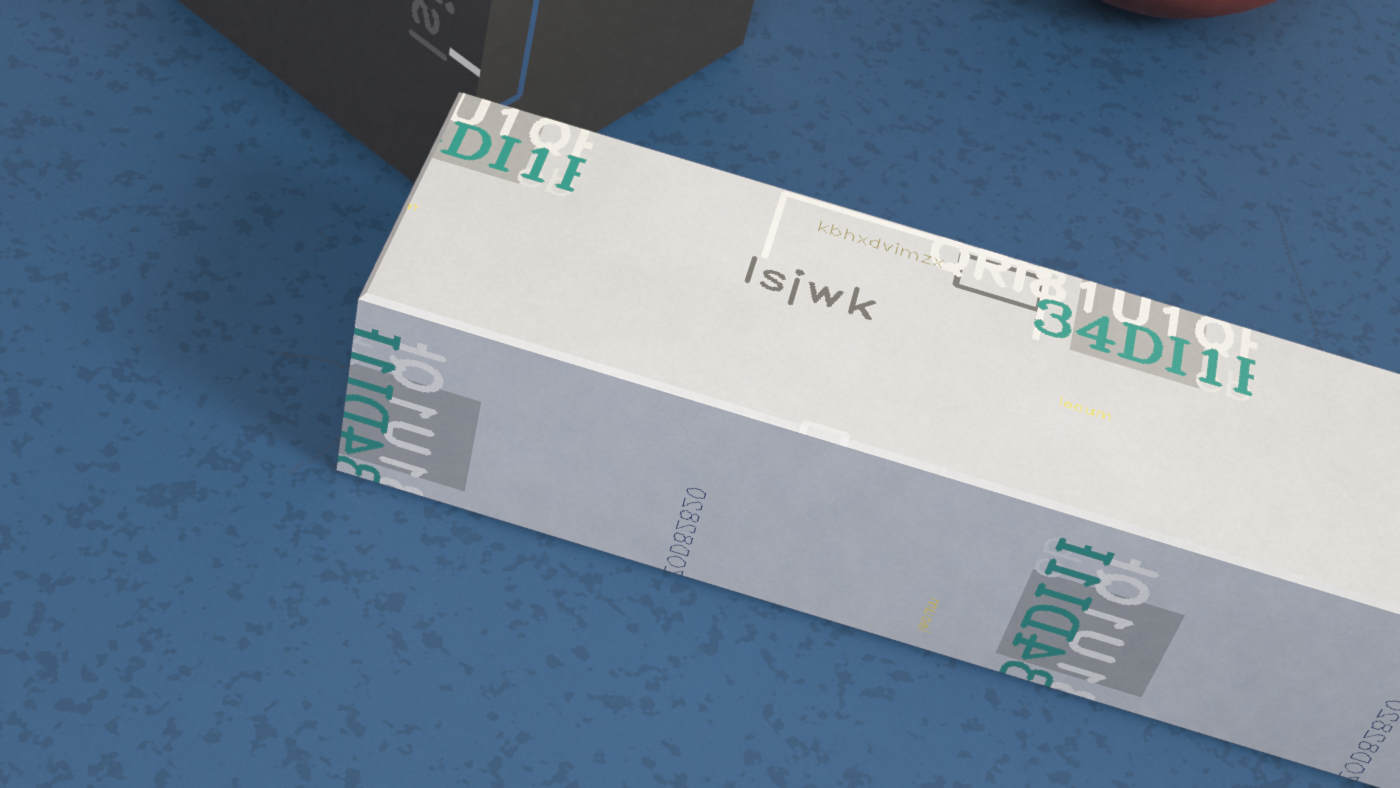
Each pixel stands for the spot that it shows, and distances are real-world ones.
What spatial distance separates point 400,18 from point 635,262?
0.066 meters

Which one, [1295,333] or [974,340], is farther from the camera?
[1295,333]

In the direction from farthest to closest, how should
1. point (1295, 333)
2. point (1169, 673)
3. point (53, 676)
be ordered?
point (1295, 333), point (1169, 673), point (53, 676)

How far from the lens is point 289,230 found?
39.8cm

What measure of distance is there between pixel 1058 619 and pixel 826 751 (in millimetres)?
38

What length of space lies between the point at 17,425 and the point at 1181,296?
0.634ft

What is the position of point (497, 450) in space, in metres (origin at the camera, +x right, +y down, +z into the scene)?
(-0.029, 0.008, 0.355)

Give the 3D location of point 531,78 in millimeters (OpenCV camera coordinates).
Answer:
(-27, -50, 398)

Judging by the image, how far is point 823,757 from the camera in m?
0.348

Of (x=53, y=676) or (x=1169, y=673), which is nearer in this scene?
(x=53, y=676)

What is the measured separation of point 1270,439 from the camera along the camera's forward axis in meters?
0.354

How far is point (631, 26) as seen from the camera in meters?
0.414

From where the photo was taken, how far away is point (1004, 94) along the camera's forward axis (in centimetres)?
45.7

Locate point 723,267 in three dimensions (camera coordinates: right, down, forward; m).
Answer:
(0.003, -0.018, 0.357)

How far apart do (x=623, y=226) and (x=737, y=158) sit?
0.249ft

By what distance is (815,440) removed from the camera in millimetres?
339

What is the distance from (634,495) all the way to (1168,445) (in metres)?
0.075

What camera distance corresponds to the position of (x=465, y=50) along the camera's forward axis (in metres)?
0.385

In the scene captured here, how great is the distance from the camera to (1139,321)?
0.366 m

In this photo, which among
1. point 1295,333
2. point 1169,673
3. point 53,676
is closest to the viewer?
point 53,676

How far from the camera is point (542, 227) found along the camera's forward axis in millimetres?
355

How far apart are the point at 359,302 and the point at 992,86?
0.524 ft

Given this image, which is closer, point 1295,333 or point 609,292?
point 609,292
